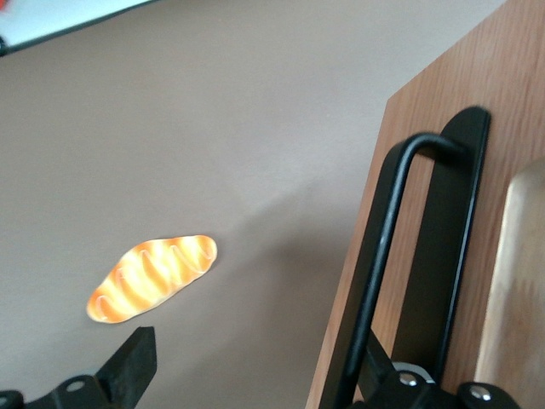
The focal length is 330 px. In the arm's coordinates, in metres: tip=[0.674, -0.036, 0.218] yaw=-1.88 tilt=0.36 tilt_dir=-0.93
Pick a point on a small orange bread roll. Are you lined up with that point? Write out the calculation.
Small orange bread roll: at (156, 268)
Where the gripper would land: (223, 280)
Offset right in the picture ~ -0.067 m
Offset up in the picture ~ 0.015 m
Picture right, in the arm's axes = (cos(yaw), sin(yaw)) = (cos(-1.88), sin(-1.88)) = (-0.304, -0.953)
Picture up, in the arm's axes = (-sin(yaw), cos(yaw)) = (0.953, -0.304)
Move = offset right * picture right + offset up * picture up = -0.067 * (-0.304, -0.953) + 0.015 * (0.953, -0.304) = (0.035, 0.059) m
New position = tip + move = (0.674, -0.036) + (0.035, 0.059) = (0.709, 0.023) m
Length of the move = sqrt(0.035**2 + 0.059**2) = 0.069 m
Lined up (within 0.02 m)? 0.069 >= 0.02, so no
